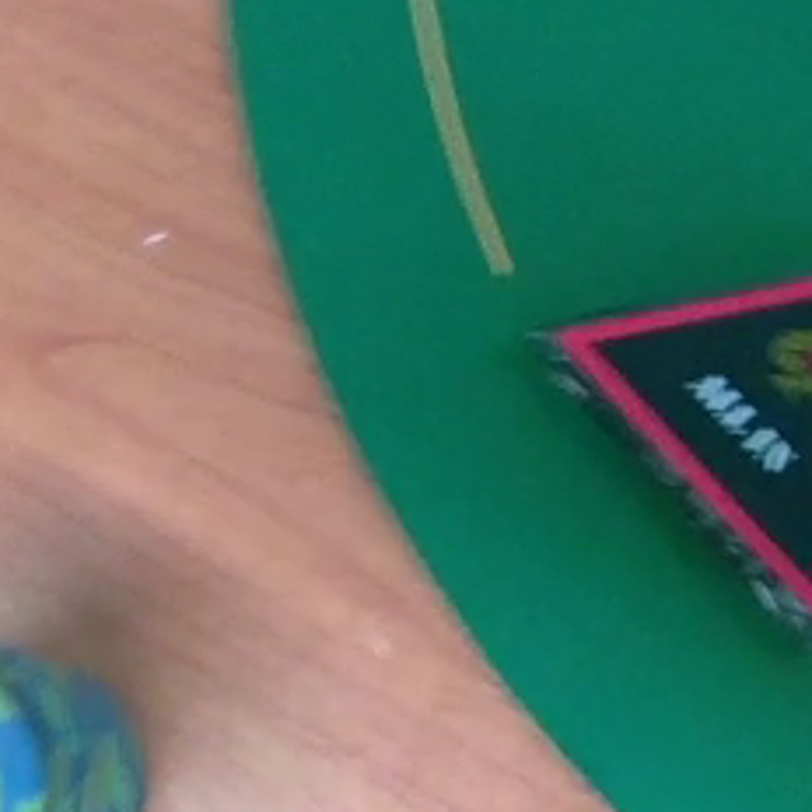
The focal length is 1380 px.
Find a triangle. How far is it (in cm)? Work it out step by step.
Location: (761, 393)
Edges: (742, 294), (806, 613)
Size in pixels = sqrt((806 - 742)^2 + (613 - 294)^2) = 325 px
Real size: about 5.1 cm
Distance from the camera = focal length * real size / size in pixels = 1380 * 5.1 / 325 = 21.7 cm
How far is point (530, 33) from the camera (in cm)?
24.2
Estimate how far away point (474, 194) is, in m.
0.239
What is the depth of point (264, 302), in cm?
24.3
